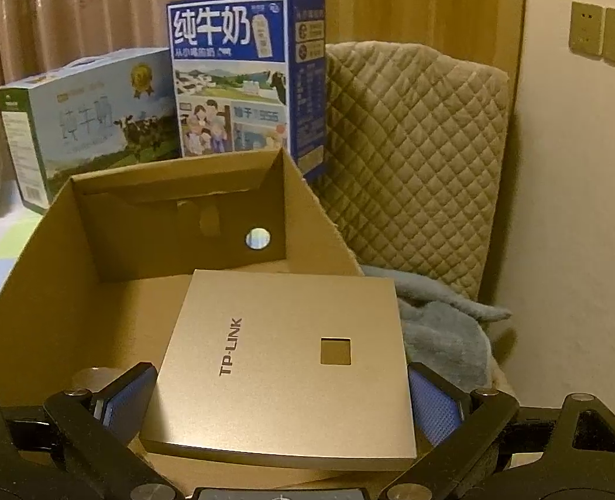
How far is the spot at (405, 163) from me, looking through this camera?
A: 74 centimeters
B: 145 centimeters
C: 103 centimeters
A: 74 centimeters
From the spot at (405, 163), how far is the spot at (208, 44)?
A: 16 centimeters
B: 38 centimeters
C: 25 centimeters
B: 38 centimeters
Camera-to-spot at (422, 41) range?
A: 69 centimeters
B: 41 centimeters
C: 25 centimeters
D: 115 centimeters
A: 69 centimeters
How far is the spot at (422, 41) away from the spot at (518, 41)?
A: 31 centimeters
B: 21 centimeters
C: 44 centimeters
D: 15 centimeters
B: 21 centimeters
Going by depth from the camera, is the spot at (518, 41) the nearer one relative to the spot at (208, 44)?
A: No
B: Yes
A: No
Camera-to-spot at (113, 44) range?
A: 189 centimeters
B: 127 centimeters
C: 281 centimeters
B: 127 centimeters
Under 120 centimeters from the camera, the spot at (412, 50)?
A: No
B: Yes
B: Yes
